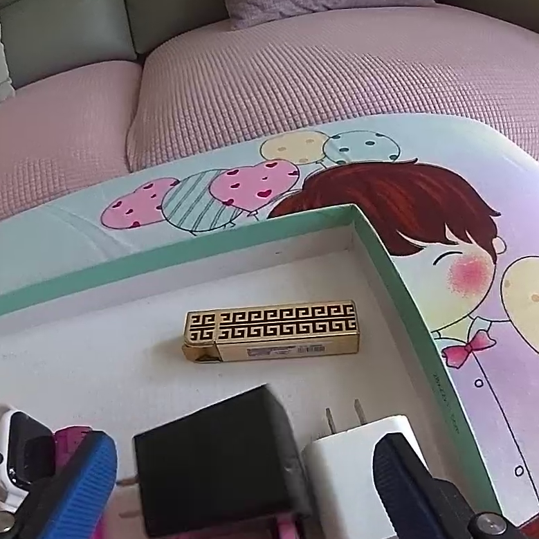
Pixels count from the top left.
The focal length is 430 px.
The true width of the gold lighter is 2.4 centimeters.
